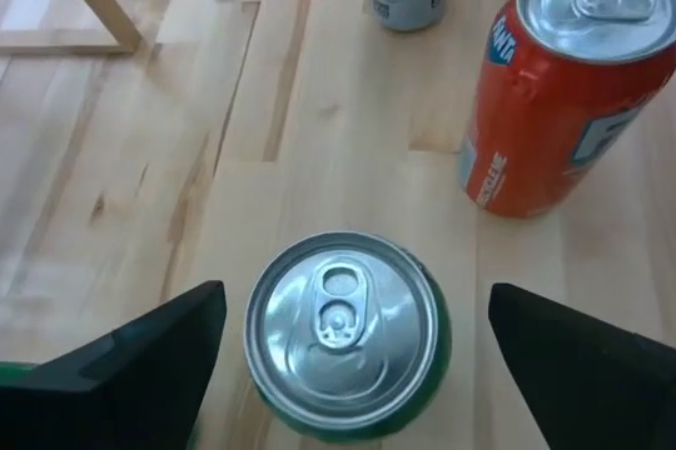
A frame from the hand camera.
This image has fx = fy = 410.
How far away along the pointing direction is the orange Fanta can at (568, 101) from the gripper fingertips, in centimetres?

5.2 centimetres along the approach axis.

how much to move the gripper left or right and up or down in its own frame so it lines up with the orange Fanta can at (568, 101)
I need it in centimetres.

The gripper should go 7.7 centimetres to the right and 4.9 centimetres up.

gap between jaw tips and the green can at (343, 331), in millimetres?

10 millimetres away.

